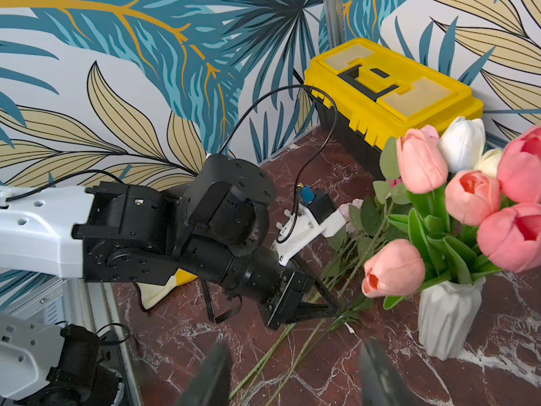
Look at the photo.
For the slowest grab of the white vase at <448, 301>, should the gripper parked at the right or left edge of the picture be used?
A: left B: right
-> A
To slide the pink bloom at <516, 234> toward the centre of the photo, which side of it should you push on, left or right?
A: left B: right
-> B
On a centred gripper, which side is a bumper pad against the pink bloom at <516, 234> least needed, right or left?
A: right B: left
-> B
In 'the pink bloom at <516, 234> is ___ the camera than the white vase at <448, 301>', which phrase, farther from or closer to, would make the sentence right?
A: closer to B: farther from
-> A
